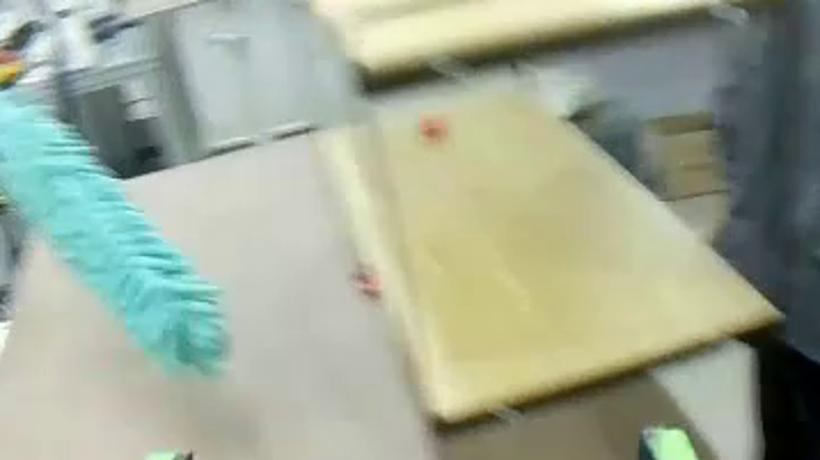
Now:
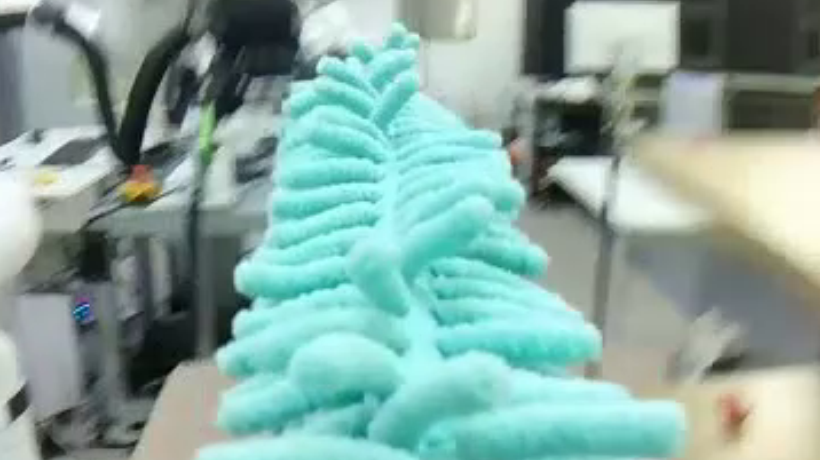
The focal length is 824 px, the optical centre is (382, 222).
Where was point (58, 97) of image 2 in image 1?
out of view
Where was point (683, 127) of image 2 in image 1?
out of view
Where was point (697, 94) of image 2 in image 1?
out of view
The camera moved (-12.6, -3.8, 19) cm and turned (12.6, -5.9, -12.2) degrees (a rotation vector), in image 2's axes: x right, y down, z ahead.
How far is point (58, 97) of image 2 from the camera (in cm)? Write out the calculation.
Same point in image 1: out of view, so can't triangulate
Depth by eye: about 517.1 cm
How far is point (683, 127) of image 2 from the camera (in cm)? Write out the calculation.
Same point in image 1: out of view, so can't triangulate
Depth by eye: about 527.3 cm
